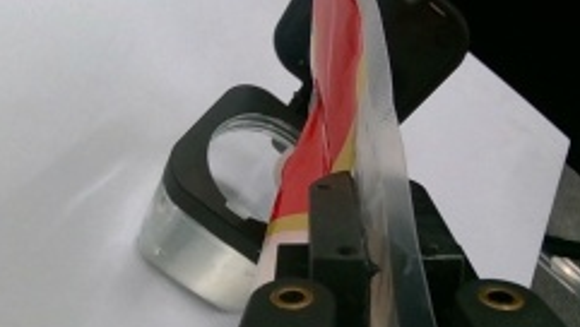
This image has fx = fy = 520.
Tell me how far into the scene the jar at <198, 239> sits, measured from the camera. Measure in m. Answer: 0.226 m
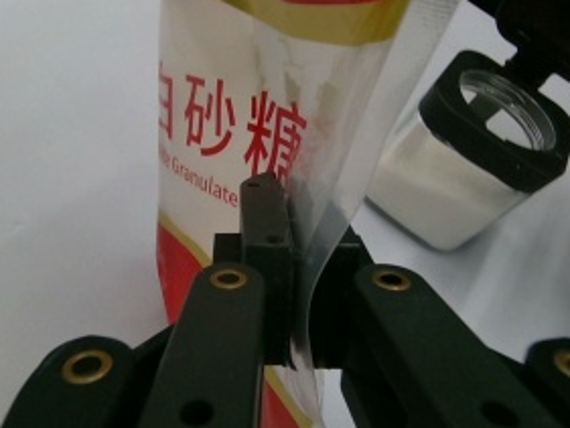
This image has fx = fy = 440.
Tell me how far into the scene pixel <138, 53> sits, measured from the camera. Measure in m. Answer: 0.277 m
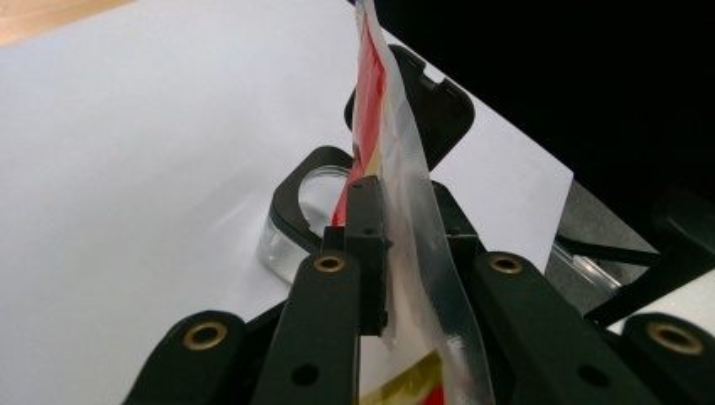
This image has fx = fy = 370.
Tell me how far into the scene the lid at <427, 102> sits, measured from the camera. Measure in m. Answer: 0.215 m
